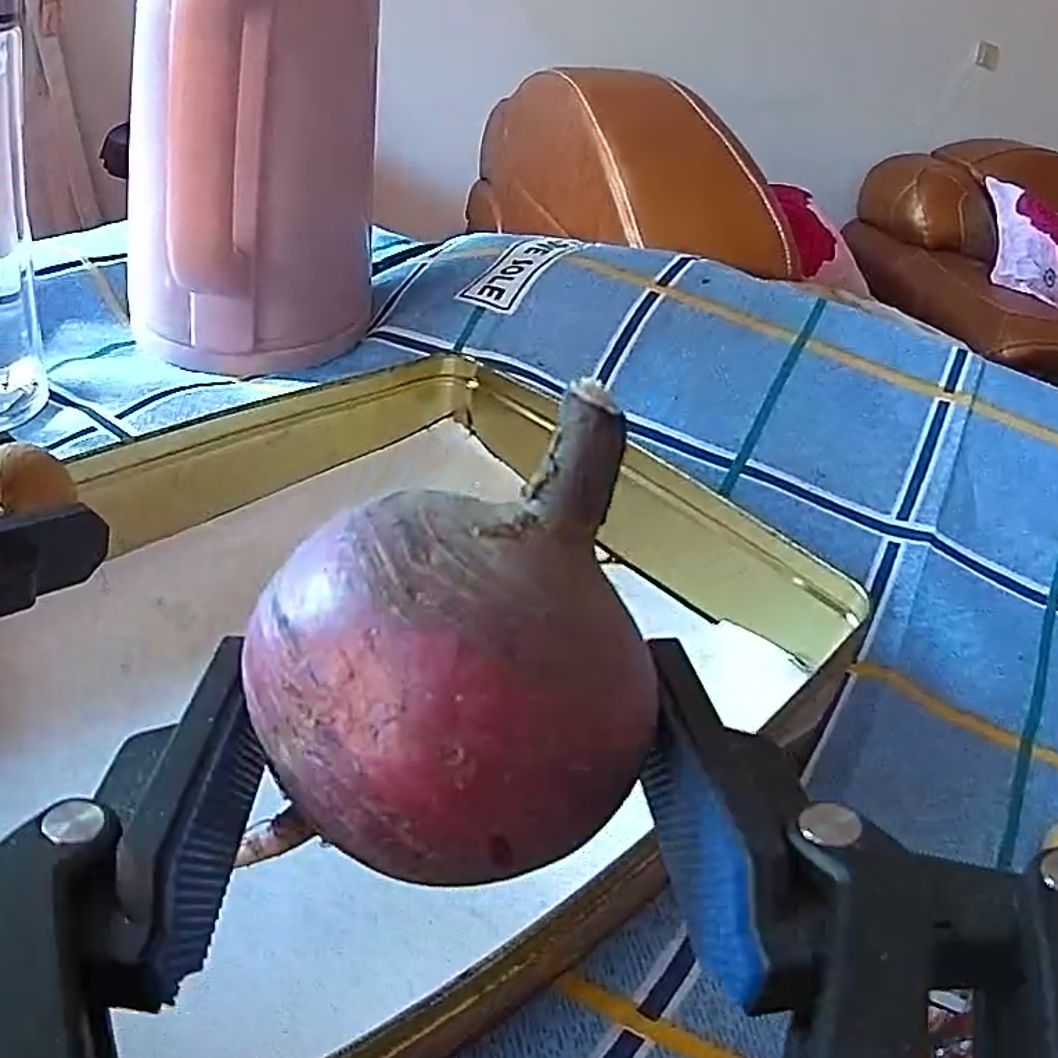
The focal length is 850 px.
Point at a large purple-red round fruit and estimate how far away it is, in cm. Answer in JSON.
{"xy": [446, 669], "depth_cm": 8.4}
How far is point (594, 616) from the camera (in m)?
0.093
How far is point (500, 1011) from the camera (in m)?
0.153
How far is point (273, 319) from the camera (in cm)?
41.8
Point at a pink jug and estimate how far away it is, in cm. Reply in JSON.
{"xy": [254, 18], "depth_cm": 30.6}
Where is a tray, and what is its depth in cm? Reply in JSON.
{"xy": [338, 982], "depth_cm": 16.2}
